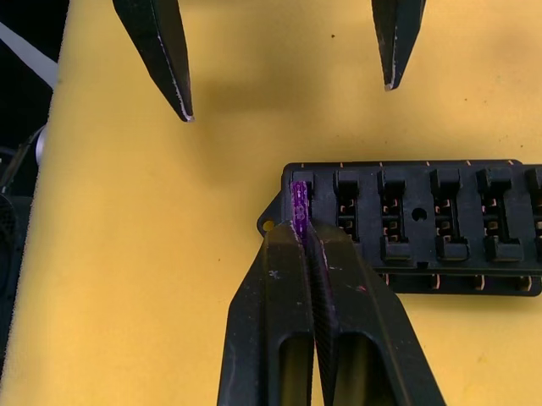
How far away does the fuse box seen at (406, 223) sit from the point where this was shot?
Depth: 4.3 inches.
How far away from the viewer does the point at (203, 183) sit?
5.6 inches, roughly.
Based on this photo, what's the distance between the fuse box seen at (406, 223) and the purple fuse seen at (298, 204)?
Approximately 1.5 inches.
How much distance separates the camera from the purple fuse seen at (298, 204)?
It's roughly 4.0 inches from the lens.
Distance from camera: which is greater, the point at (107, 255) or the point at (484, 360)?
The point at (107, 255) is further away.
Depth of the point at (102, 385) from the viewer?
Close to 5.1 inches.
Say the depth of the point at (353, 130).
About 5.6 inches from the camera.
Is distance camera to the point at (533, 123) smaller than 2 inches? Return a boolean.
False
